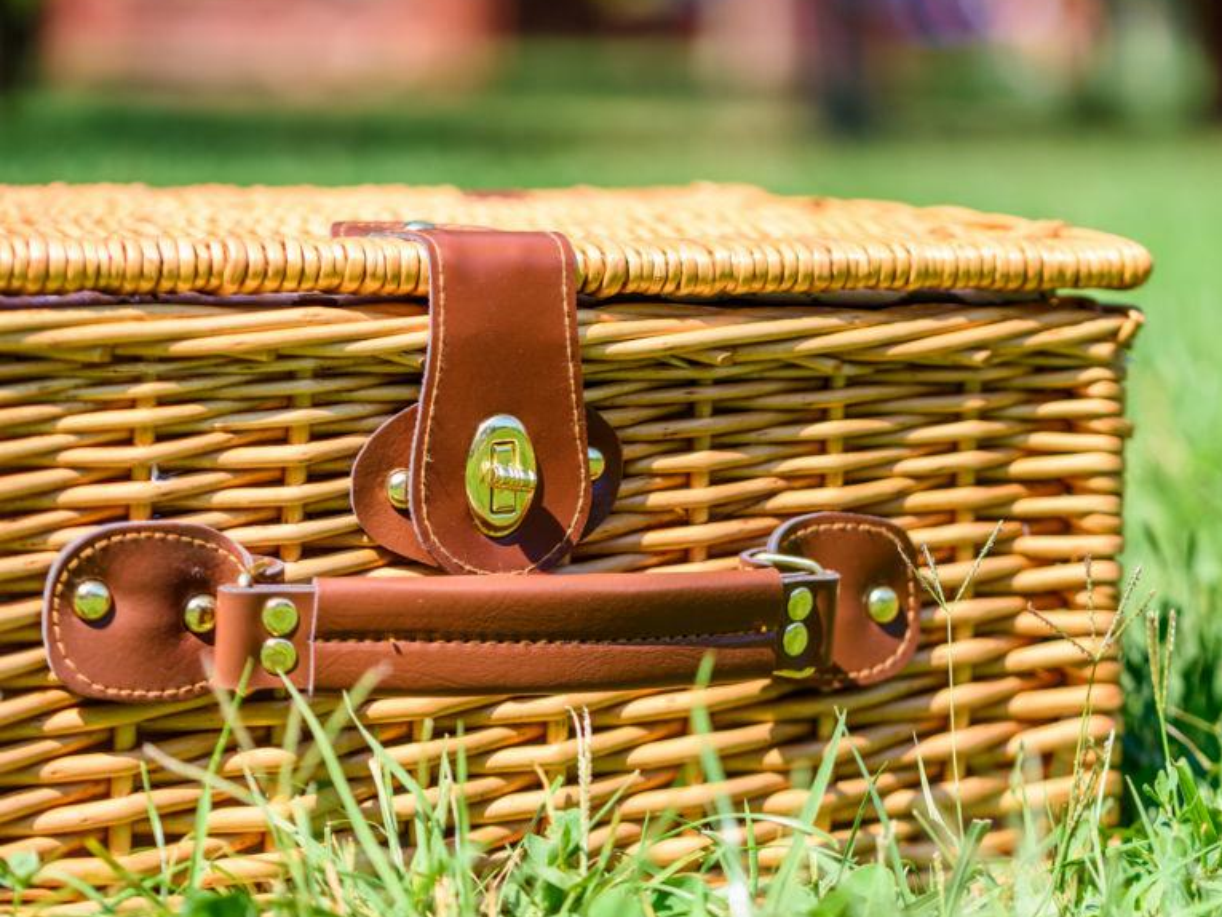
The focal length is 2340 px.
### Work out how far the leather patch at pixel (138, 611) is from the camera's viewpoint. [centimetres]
Approximately 54 centimetres

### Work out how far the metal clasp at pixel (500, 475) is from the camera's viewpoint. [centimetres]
Approximately 56 centimetres

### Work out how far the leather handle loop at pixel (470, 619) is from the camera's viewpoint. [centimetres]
Approximately 55 centimetres

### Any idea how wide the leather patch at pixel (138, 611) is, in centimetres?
Approximately 4 centimetres

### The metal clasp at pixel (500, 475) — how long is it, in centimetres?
Approximately 3 centimetres

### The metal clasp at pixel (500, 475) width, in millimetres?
Approximately 17 millimetres

